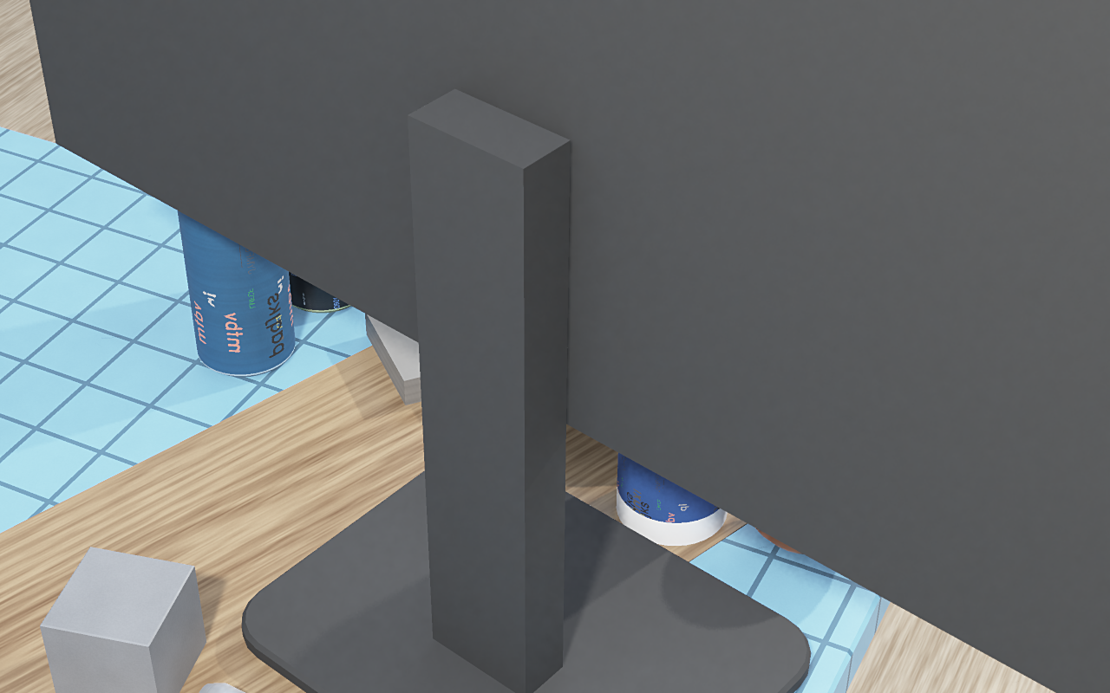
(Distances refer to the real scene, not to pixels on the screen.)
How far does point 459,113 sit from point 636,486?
10.67 inches

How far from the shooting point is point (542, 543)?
0.747 metres

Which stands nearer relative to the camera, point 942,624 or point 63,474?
point 942,624

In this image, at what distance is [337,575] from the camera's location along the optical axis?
33.53 inches

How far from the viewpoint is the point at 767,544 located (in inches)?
34.87

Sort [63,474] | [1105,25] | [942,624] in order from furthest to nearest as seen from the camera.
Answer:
[63,474]
[942,624]
[1105,25]

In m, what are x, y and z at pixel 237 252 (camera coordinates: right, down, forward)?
(-0.161, -0.048, 0.931)

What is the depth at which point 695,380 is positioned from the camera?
661mm

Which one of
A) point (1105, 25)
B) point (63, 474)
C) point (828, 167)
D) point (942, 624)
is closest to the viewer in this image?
point (1105, 25)

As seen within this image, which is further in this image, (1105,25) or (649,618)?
(649,618)

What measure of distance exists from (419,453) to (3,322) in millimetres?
263

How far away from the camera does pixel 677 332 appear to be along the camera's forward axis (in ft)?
2.151

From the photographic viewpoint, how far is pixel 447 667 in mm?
807

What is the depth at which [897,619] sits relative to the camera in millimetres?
1898

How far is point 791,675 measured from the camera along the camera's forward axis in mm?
805

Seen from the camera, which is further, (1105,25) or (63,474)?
(63,474)

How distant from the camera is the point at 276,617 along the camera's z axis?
830mm

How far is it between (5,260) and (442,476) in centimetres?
43.2

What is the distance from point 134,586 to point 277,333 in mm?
217

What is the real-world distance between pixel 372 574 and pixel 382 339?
172mm

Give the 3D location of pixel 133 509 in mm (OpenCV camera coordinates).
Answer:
(-207, 80, 901)

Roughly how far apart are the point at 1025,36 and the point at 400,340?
0.531 meters

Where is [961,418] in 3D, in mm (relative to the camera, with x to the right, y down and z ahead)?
(130, 23, 586)
